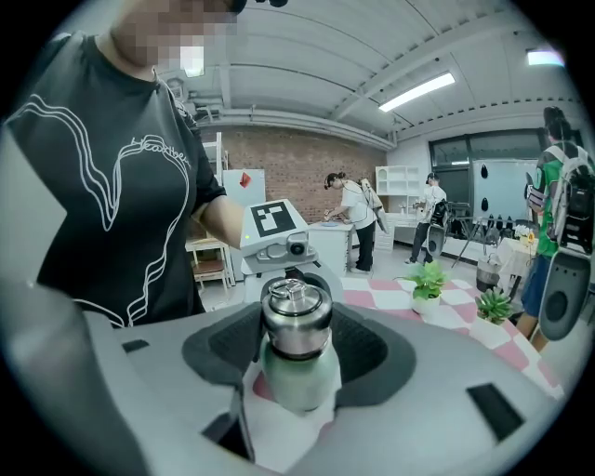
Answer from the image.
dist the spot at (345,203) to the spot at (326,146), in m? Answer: The distance is about 1.65 meters.
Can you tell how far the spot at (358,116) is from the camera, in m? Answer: Roughly 2.23 meters.
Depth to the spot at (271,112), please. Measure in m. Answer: Depth: 1.73 meters.
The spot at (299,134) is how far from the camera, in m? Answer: Depth: 2.35 meters.
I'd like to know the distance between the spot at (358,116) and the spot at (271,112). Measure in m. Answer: 1.82 meters or so.
